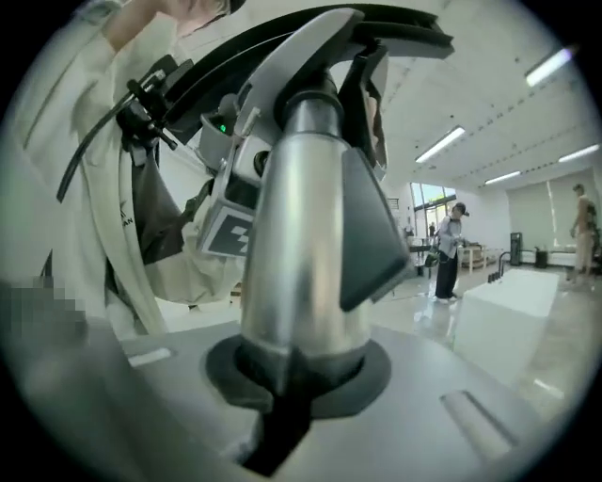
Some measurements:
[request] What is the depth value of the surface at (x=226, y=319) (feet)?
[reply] approximately 5.9ft
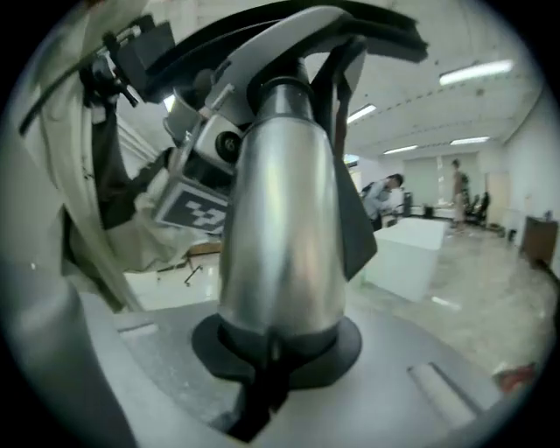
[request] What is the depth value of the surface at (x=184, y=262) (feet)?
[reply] approximately 8.3ft
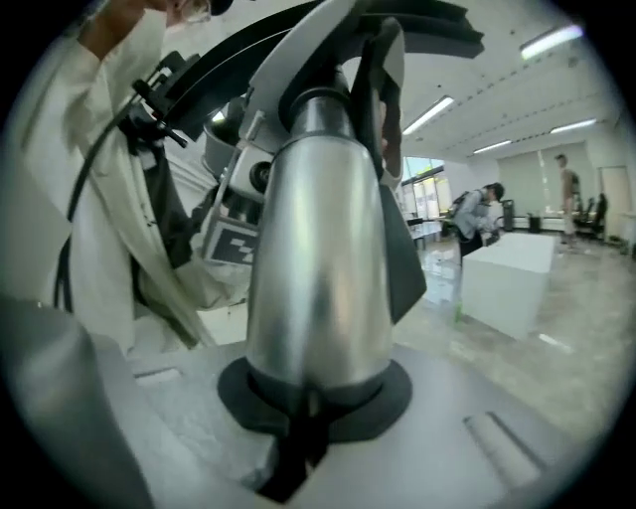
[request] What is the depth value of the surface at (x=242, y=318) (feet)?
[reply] approximately 7.0ft
